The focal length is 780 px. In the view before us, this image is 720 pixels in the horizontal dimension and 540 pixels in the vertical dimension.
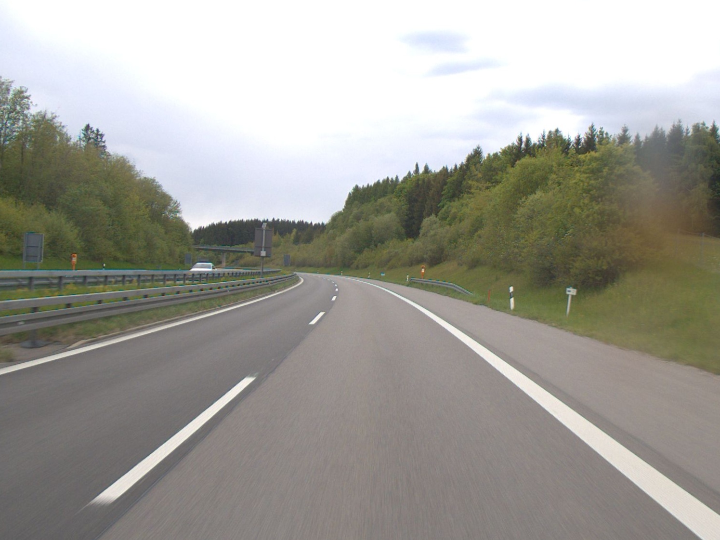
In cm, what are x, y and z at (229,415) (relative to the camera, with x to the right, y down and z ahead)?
(-139, 148, 841)

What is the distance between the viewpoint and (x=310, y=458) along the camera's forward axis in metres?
6.35

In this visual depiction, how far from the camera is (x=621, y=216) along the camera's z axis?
3632cm

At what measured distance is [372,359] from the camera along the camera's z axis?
13.6 meters

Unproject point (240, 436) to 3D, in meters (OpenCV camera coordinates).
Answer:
(-1.11, 1.47, 7.29)

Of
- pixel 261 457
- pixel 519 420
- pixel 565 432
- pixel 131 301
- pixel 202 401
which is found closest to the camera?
pixel 261 457

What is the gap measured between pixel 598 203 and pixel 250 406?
104 ft

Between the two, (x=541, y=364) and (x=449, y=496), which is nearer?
(x=449, y=496)

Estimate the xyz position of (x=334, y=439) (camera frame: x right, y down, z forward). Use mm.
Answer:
(-225, 1461, 7064)

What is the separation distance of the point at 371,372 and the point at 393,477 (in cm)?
618

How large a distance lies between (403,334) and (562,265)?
21159 millimetres

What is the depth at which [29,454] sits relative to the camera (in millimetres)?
6794

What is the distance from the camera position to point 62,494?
5.47 metres

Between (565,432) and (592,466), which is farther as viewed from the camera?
(565,432)

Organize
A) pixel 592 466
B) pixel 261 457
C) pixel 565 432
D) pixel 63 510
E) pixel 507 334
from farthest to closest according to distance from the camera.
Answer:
pixel 507 334 → pixel 565 432 → pixel 261 457 → pixel 592 466 → pixel 63 510

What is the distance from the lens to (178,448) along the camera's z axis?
22.4 feet

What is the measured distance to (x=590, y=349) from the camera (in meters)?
15.2

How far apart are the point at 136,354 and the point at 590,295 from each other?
25013 millimetres

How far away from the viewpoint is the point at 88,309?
1773 cm

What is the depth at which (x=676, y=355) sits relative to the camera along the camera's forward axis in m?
13.8

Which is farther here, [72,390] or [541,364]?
[541,364]

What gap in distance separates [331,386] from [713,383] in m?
5.34

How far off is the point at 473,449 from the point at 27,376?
768 cm
